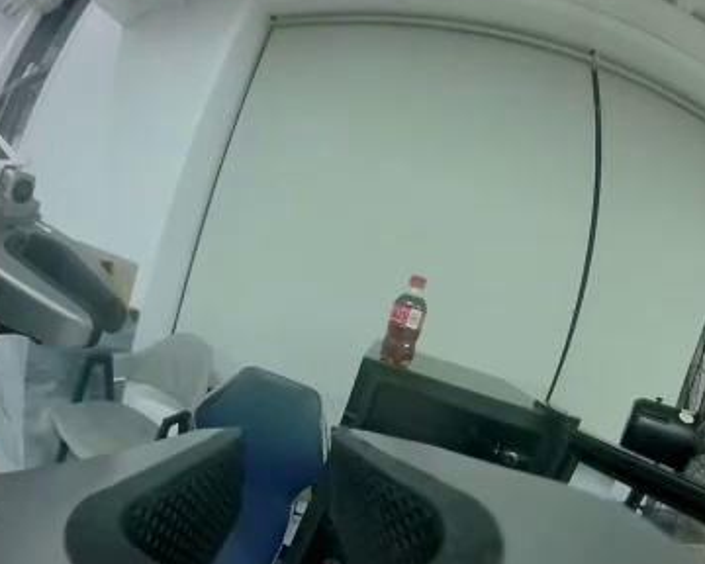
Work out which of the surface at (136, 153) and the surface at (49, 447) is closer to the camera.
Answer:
I'd say the surface at (49, 447).
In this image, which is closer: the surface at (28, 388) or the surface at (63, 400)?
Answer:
The surface at (28, 388) is nearer.
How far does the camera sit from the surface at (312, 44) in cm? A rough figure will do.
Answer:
Looks like 133cm.
